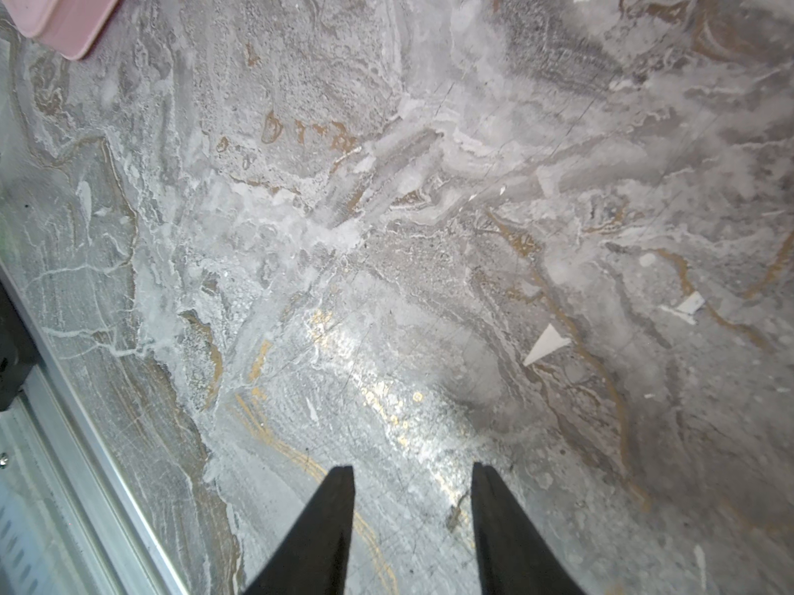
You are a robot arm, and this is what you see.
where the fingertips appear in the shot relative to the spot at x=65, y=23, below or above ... Below.
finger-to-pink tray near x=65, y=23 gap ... 0.327 m.
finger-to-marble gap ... 0.133 m.
